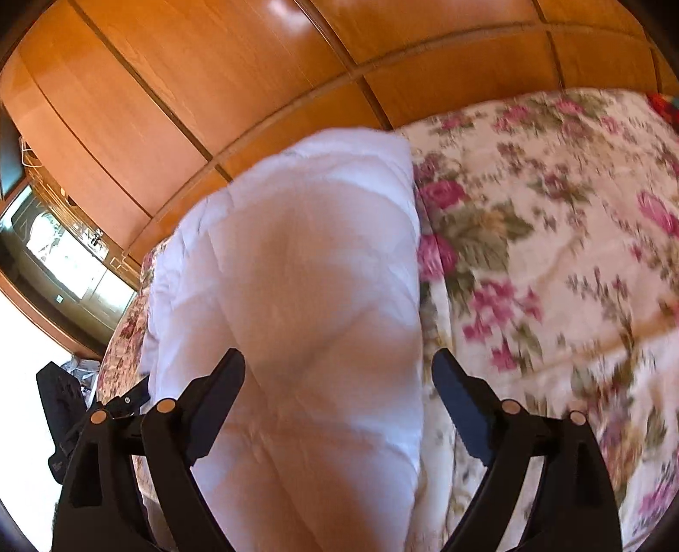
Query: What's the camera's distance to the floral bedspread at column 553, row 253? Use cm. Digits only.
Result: 15.7
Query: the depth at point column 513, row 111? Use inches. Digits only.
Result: 11.2
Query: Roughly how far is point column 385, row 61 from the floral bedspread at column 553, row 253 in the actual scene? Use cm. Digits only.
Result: 41.7
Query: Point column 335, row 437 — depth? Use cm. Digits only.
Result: 10.9
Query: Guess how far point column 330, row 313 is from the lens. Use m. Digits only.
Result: 0.143
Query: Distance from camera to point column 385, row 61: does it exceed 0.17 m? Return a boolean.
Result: True
